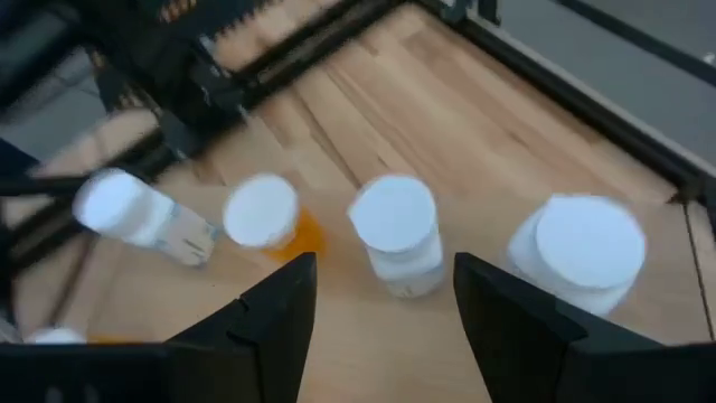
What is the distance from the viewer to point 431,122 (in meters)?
0.460

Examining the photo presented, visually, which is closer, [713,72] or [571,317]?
[571,317]

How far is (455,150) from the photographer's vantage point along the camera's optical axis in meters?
0.435

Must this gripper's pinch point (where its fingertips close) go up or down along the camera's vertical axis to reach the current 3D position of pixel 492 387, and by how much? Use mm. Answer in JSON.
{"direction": "down", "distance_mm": 24}

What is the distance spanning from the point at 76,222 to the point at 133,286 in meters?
0.329

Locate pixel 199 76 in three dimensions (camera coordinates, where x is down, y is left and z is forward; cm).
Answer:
(-17.7, 21.9, 50.7)

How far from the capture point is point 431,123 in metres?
0.460

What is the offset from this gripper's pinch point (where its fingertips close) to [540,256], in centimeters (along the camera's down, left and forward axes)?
(0.4, -6.6, 4.1)

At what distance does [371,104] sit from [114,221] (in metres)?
0.358

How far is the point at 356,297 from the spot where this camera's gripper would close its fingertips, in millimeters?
140

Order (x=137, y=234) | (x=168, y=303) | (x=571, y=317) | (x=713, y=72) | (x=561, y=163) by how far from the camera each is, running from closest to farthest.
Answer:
(x=571, y=317) < (x=137, y=234) < (x=168, y=303) < (x=561, y=163) < (x=713, y=72)

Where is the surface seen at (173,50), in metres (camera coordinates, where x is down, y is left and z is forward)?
(-0.185, 0.221, 0.438)

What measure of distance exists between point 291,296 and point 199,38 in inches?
27.69

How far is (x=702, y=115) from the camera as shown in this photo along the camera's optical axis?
120.1cm

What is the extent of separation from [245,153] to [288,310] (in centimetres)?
47.1

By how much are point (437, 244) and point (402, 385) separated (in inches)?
3.72

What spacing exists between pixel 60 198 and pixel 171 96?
10.10 inches

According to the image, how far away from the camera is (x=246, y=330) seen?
6.1cm

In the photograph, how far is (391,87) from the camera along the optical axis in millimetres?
500

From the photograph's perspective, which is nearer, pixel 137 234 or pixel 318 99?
pixel 137 234

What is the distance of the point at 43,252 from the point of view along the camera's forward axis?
1.721ft

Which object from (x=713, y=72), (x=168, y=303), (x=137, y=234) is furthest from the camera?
(x=713, y=72)

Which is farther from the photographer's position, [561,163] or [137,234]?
[561,163]

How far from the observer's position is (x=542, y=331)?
0.064 meters

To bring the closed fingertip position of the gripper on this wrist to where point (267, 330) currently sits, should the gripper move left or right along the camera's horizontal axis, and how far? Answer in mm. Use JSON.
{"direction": "left", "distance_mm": 26}

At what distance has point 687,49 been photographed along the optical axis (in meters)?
1.310

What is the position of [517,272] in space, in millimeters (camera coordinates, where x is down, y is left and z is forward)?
(34, -80, 179)
